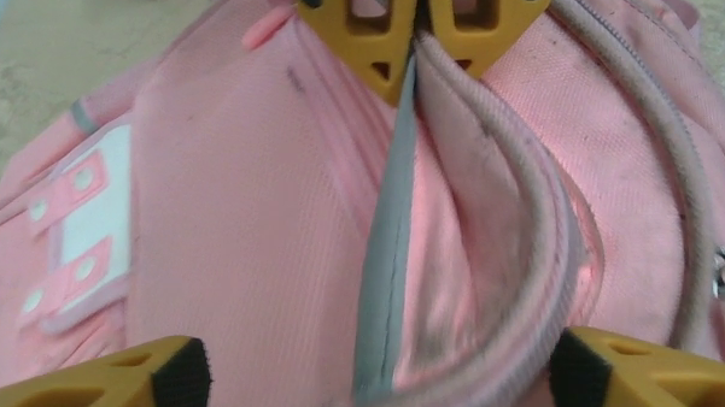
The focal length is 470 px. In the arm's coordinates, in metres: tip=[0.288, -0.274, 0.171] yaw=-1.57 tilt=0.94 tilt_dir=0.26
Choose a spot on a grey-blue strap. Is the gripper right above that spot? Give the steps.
Grey-blue strap: at (401, 163)
Going straight down, the gripper lands at: (490, 384)
Gap right in the picture ≈ 0.008 m (measured parallel to the ground, though from here the point appears left of the landing spot)
Gap up in the picture ≈ 0.037 m
Picture right, in the arm's axes = (cos(yaw), sin(yaw)) = (cos(-1.57), sin(-1.57)) = (0.001, -1.000)
Picture up, in the arm's axes = (-sin(yaw), cos(yaw)) = (1.000, 0.001)
Move = gap right · picture right + gap up · picture up = 0.008 · (0.001, -1.000) + 0.037 · (1.000, 0.001) = (0.037, -0.008) m
Target = tip + move = (0.288, -0.274) + (0.037, -0.008) = (0.325, -0.282) m
Distance to move = √(0.037² + (-0.008)²) = 0.038 m
Lined up (within 0.02 m)? 0.038 ≥ 0.02, so no
